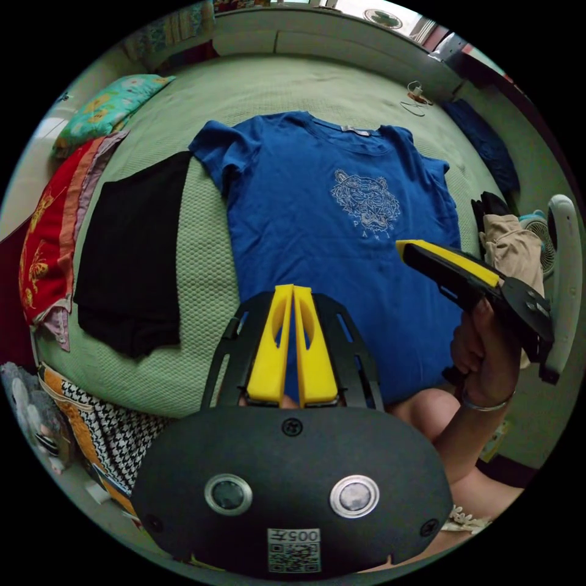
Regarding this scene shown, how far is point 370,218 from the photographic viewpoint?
0.295 meters

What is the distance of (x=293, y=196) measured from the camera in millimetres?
275

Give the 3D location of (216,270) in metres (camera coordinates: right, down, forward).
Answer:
(-0.130, -0.044, 0.257)

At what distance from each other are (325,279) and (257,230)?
0.451ft

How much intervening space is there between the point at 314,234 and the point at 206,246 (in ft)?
0.600

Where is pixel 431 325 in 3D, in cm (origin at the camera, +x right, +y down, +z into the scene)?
(28.9, 5.8, 29.7)

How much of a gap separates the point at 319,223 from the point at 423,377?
0.391 meters

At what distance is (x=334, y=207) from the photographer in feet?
0.938

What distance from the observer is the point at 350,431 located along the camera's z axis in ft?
0.148

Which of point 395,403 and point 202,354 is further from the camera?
point 395,403

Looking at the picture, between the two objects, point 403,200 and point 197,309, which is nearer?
point 197,309

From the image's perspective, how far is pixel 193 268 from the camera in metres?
0.251

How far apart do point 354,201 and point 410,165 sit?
0.235 meters

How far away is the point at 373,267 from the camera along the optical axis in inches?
11.45

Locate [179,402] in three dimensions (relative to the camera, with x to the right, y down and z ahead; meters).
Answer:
(-0.228, 0.204, 0.249)

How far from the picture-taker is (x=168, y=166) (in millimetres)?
235

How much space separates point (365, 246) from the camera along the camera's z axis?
29.0 cm

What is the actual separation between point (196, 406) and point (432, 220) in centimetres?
65.1

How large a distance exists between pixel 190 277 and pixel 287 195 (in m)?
0.220

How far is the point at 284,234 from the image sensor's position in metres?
0.272
